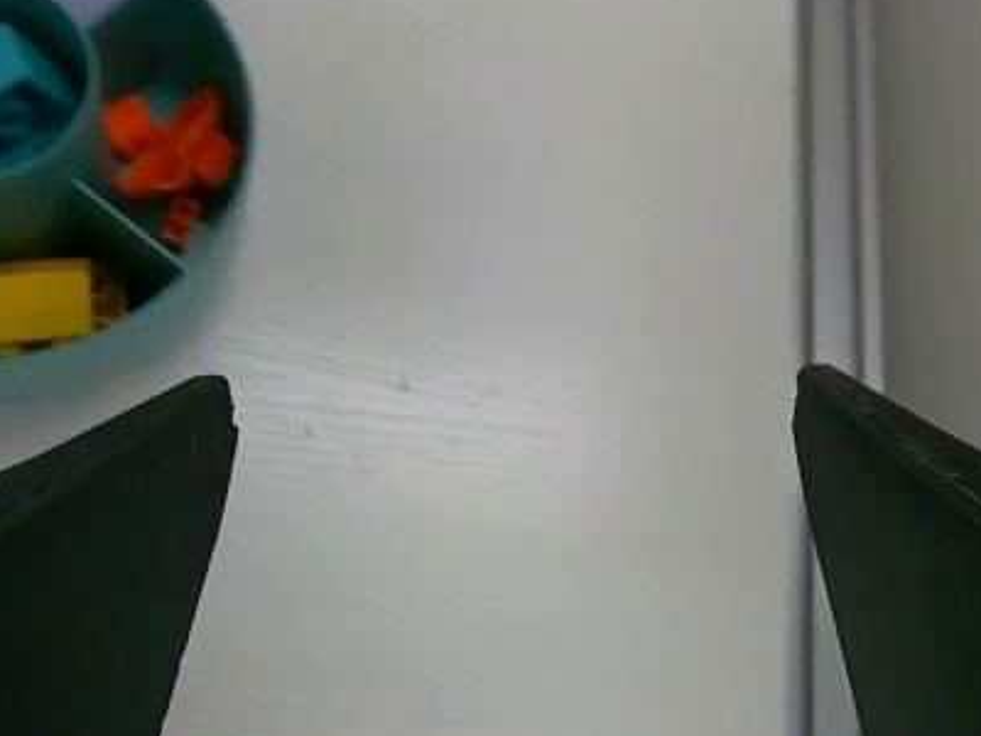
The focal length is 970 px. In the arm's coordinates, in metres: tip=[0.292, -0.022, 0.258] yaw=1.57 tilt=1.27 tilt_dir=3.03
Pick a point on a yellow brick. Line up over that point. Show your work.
Yellow brick: at (28, 305)
Spot straight below the gripper: (324, 539)
Gap right in the image ≈ -0.097 m
Gap up in the image ≈ 0.054 m
Image right, in the arm's axes = (cos(yaw), sin(yaw)) = (cos(1.57), sin(1.57)) = (0.001, 1.000)
Image up, in the arm's axes = (-sin(yaw), cos(yaw)) = (-1.000, 0.001)
Move = gap right × image right + gap up × image up = -0.097 × (0.001, 1.000) + 0.054 × (-1.000, 0.001) = (-0.054, -0.097) m
Target = tip + move = (0.292, -0.022) + (-0.054, -0.097) = (0.238, -0.119) m
Length of the move = √((-0.054)² + (-0.097)²) = 0.111 m
Lined up before moving (within 0.02 m)? 0.111 ≥ 0.02, so no
